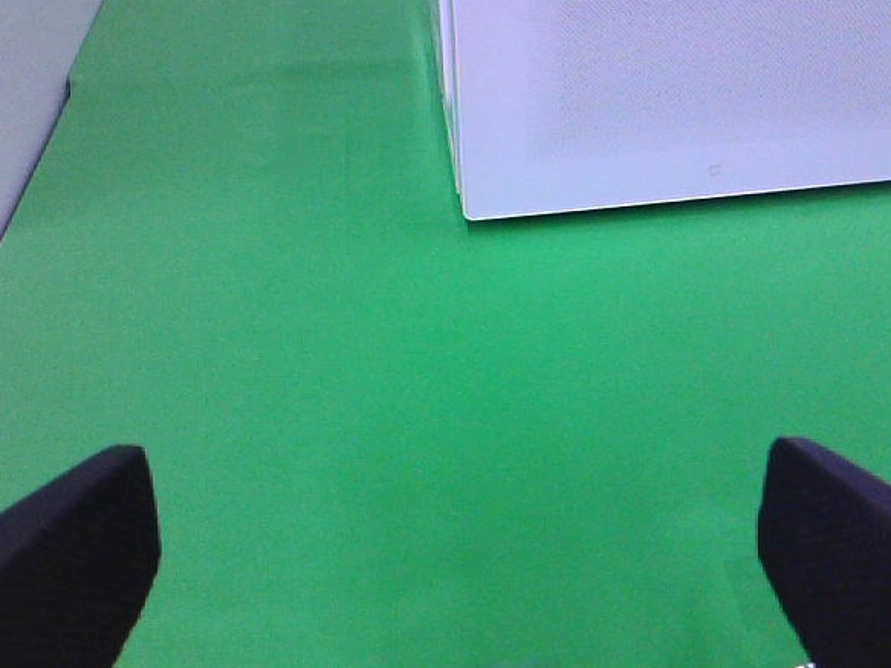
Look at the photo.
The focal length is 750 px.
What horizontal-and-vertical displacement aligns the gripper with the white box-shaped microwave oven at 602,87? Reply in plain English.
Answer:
3.9 in to the right and 1.0 in up to line up with the white box-shaped microwave oven at 602,87.
